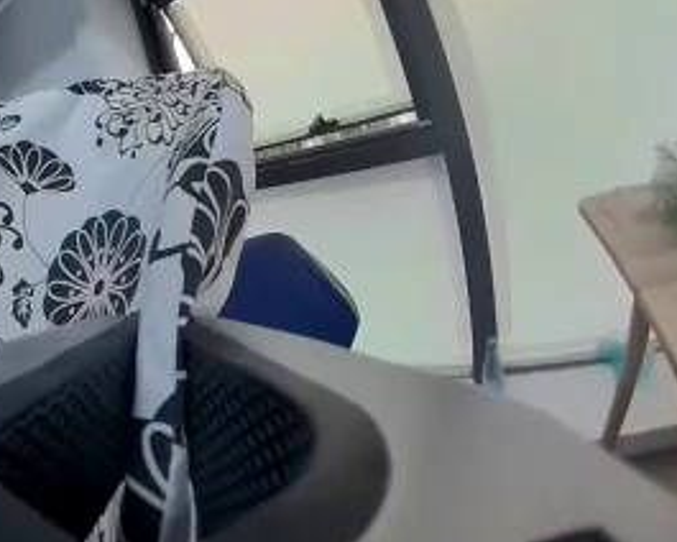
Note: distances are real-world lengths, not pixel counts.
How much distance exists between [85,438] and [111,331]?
29 mm

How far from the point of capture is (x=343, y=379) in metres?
0.094

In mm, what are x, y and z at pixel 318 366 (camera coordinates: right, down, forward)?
(-4, 22, 98)

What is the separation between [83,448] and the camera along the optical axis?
0.083 m

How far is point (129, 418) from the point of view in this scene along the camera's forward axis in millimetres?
102

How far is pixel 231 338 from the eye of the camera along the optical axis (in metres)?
0.106

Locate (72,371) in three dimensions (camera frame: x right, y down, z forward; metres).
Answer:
(-0.056, 0.027, 0.077)

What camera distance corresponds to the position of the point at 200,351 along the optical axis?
0.101 m

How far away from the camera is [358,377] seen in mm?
96

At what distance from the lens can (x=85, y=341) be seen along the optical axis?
9.1 cm

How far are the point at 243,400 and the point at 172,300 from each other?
0.033 metres

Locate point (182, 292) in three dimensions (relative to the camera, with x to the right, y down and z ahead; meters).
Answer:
(-0.041, 0.008, 0.105)

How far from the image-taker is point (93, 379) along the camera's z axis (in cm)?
8.5

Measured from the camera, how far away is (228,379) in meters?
0.097
